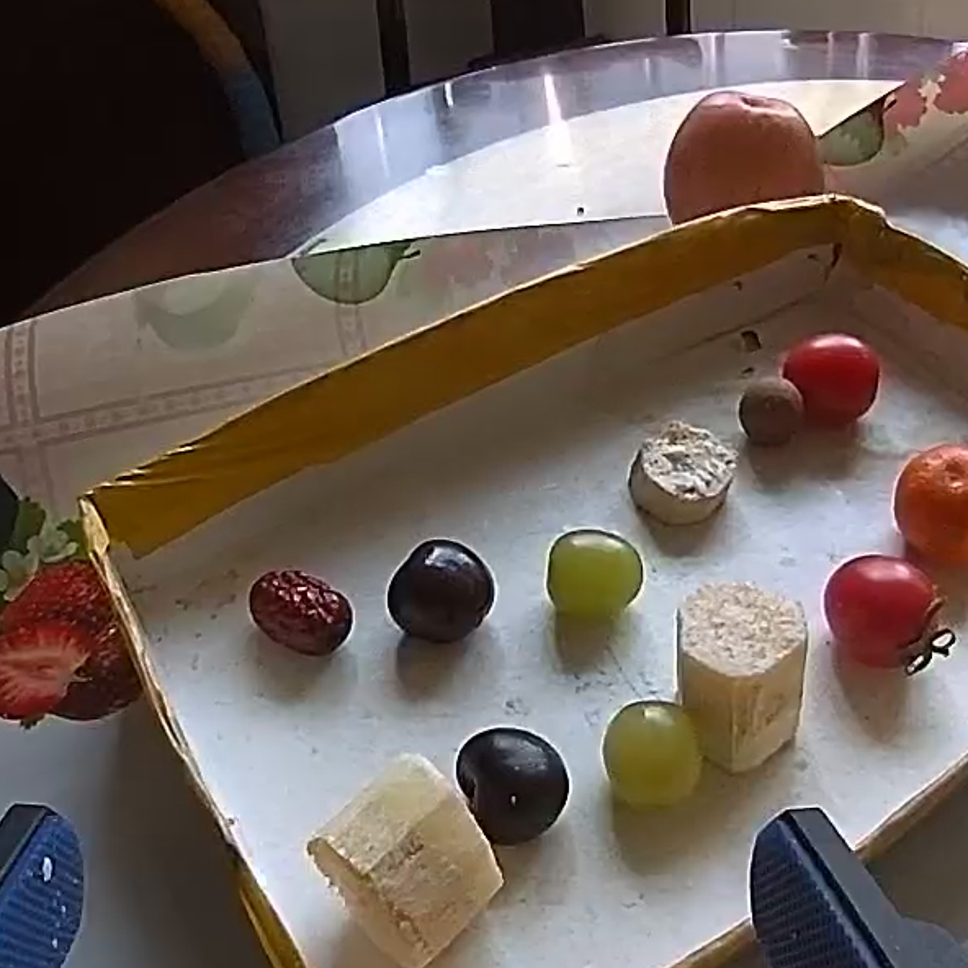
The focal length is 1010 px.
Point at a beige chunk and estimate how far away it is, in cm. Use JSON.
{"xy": [406, 855], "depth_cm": 19.4}
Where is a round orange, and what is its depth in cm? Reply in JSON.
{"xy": [952, 502], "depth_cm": 26.0}
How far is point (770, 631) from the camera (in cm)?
22.8
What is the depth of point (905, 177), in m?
0.409
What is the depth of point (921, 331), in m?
0.329
